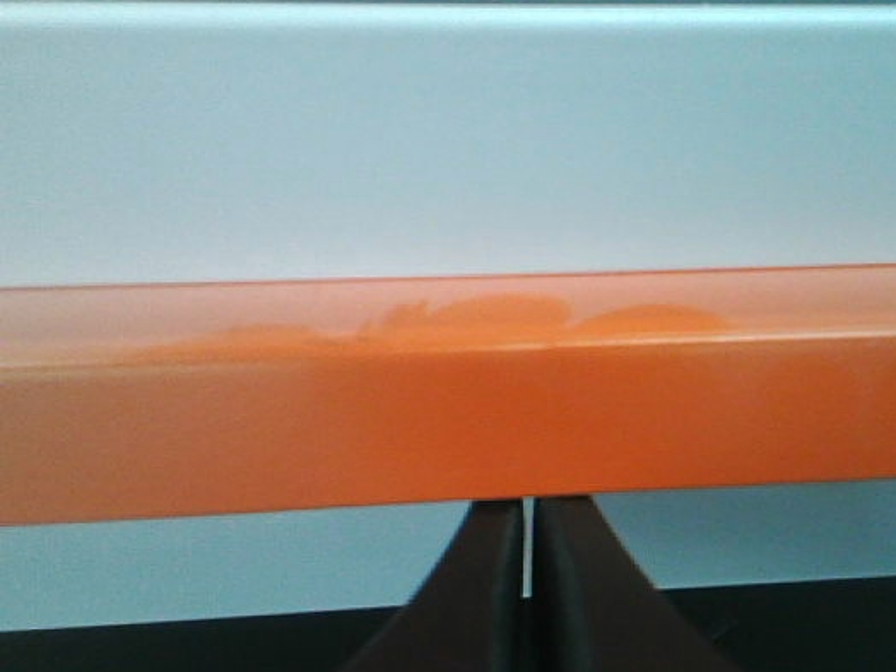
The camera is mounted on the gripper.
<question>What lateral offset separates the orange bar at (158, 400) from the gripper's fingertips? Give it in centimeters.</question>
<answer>4.5 to the left</answer>
